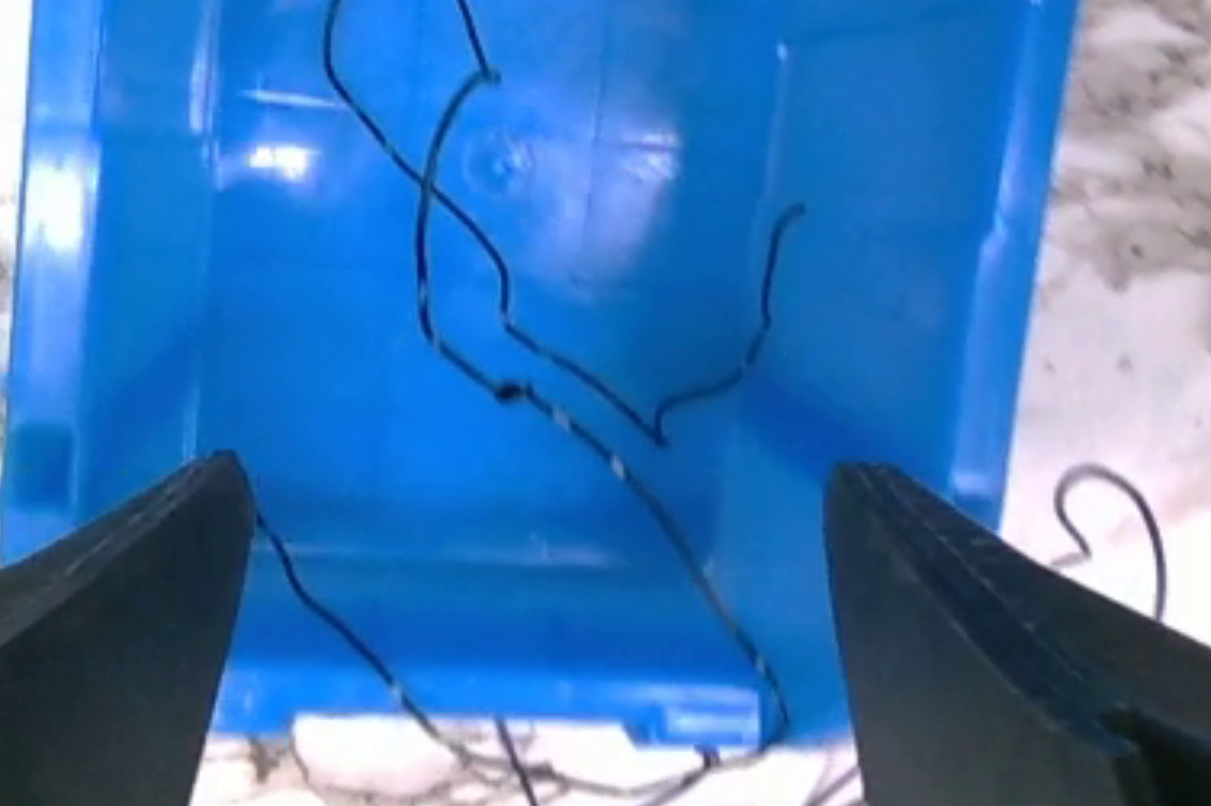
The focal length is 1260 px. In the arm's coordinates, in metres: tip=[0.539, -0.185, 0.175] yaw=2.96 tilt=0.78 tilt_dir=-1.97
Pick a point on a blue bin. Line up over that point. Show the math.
Blue bin: pixel (836, 46)
Where the gripper would land: (442, 347)
Gap right in the picture ≈ 0.079 m
Gap up in the picture ≈ 0.065 m
Picture right, in the arm's axes = (cos(yaw), sin(yaw)) = (cos(2.96), sin(2.96)) = (-0.984, 0.181)
Picture up, in the arm's axes = (-sin(yaw), cos(yaw)) = (-0.181, -0.984)
Move = gap right × picture right + gap up × picture up = 0.079 × (-0.984, 0.181) + 0.065 × (-0.181, -0.984) = (-0.090, -0.050) m
Goal = tip + move = (0.539, -0.185) + (-0.090, -0.050) = (0.449, -0.235) m
Distance to move = √((-0.090)² + (-0.050)²) = 0.103 m
Lined up already (within 0.02 m)? 0.103 ≥ 0.02, so no
